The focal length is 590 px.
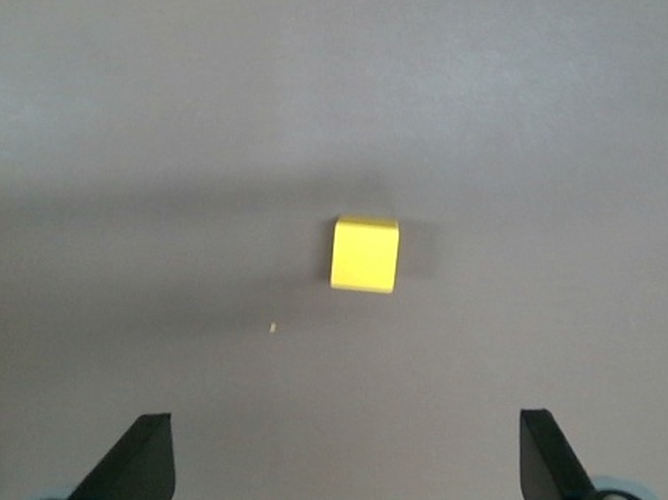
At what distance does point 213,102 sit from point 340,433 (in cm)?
31.2

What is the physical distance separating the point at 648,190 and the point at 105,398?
51.2cm

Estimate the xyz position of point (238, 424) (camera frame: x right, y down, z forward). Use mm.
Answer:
(-85, 157, 551)

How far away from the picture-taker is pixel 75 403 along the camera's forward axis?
22.16 inches

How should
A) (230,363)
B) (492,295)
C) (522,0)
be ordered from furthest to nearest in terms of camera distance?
(230,363), (492,295), (522,0)

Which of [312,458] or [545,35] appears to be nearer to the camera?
[545,35]

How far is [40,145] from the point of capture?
1.699ft

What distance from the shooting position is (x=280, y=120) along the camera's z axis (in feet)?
1.62

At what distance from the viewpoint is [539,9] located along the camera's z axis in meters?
0.45

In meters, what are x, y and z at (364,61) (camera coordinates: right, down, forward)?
(0.025, -0.156, 0.476)

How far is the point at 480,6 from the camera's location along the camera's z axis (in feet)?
1.50

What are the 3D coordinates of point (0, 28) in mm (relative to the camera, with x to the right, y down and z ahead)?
(-277, -186, 501)

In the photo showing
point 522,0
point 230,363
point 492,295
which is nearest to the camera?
point 522,0

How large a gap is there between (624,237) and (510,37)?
19.6 centimetres

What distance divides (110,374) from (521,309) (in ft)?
1.21

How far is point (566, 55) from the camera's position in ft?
1.50

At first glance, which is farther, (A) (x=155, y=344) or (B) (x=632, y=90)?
(A) (x=155, y=344)

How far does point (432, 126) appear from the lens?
0.48 m

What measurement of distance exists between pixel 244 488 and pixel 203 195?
27.2 cm

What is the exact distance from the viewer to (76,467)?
575mm

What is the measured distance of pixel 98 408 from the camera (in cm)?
56.2

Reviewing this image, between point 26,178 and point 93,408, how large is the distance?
213mm

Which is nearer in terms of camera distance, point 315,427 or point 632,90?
point 632,90
